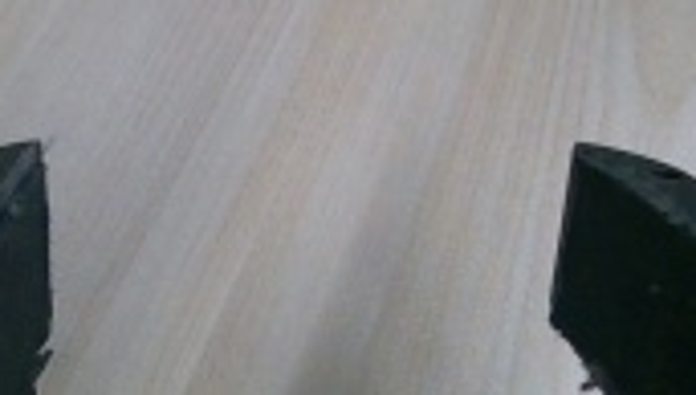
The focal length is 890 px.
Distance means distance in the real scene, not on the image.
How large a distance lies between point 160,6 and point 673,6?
0.344 feet

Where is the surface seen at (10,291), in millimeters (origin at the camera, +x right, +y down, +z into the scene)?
(-34, 10, 87)

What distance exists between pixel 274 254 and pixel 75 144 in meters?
0.042

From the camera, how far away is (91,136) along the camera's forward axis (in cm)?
15.8

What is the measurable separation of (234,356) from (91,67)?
0.206 ft

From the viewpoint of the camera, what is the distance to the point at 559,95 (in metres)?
0.176

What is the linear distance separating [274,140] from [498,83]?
4.5cm

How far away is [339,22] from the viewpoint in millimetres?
177

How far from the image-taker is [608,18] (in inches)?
7.31

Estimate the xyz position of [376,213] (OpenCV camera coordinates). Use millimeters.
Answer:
(5, 3, 159)

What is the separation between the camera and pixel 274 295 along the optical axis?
0.150m

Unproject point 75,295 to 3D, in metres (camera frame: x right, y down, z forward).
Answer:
(-0.046, 0.017, 0.145)

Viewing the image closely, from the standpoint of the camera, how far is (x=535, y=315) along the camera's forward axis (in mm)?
155

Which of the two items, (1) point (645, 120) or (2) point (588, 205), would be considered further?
(1) point (645, 120)

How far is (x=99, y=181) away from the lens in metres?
0.155

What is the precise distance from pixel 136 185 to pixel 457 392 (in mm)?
65

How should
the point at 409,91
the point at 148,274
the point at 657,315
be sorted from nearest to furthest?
the point at 657,315 < the point at 148,274 < the point at 409,91

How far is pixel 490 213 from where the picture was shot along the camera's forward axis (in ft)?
0.533

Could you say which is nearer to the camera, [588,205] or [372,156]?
[588,205]

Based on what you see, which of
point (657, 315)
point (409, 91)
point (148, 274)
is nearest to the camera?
point (657, 315)

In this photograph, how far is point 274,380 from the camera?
0.473 ft

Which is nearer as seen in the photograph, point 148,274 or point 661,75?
point 148,274

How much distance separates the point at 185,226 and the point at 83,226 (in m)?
0.018
